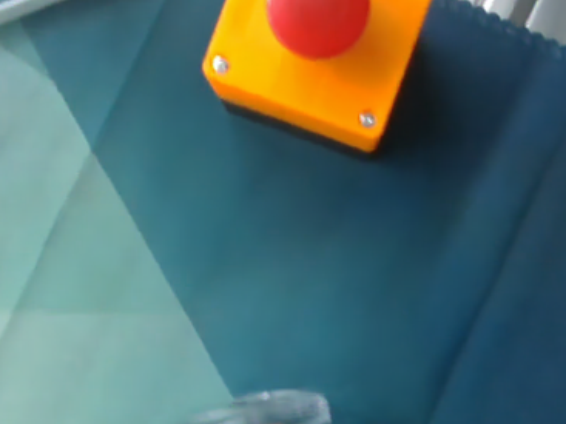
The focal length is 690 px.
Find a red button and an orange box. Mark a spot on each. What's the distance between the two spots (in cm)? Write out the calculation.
Red button: at (316, 3), depth ≈ 25.9 cm
Orange box: at (330, 96), depth ≈ 28.0 cm
Gap across the image ≈ 3.0 cm
Depth gap = 28.0 − 25.9 = 2.1 cm
Straight-line distance = √(gap across the image² + depth gap²) = √(3.0² + 2.1²) = 3.7 cm
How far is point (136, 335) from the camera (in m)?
0.344
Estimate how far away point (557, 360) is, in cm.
33.6
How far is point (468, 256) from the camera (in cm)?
33.9
